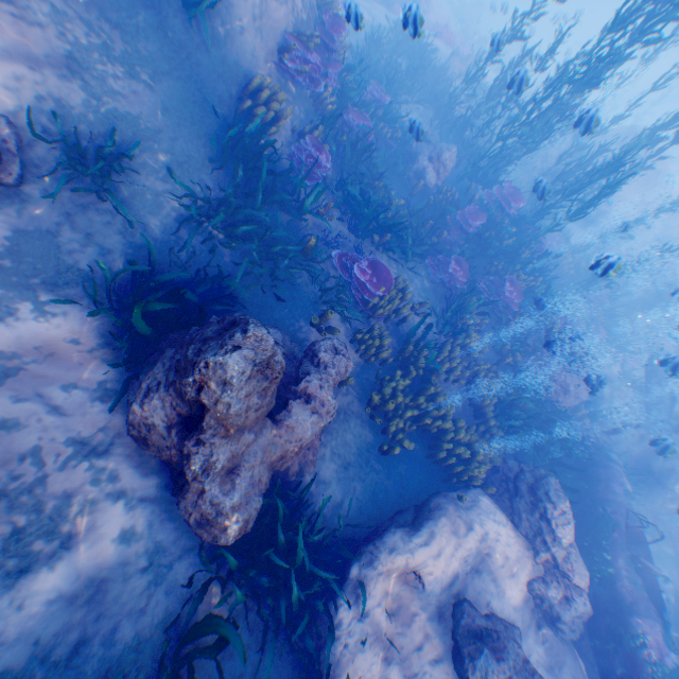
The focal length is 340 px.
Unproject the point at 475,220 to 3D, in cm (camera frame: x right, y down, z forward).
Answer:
(439, -385, 1094)

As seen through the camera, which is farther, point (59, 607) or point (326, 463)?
point (326, 463)

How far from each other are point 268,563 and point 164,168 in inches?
270

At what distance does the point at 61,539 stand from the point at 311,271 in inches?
226

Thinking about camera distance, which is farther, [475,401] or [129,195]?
[475,401]

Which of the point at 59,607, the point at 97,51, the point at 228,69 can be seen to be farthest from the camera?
the point at 228,69

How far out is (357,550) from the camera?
17.9ft

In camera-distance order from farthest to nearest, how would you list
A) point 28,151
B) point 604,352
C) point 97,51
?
point 604,352
point 97,51
point 28,151

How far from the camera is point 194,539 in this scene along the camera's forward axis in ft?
14.4

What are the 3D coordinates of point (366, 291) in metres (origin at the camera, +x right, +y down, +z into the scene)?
(0.63, -1.12, 7.88)

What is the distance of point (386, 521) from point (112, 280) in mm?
6035

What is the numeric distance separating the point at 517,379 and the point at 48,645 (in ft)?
37.2

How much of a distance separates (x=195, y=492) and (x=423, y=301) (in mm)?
7016

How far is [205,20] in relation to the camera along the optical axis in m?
6.63

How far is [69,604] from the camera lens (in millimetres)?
3365

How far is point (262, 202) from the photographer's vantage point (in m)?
7.20

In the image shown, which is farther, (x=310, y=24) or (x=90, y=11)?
(x=310, y=24)

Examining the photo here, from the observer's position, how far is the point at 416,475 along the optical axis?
23.3 feet

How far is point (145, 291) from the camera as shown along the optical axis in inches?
203

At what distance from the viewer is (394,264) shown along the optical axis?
9758mm

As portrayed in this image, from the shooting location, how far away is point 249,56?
7668mm

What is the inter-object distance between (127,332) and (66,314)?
2.53ft

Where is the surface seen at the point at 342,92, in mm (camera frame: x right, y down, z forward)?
(79, -7311, 10062)
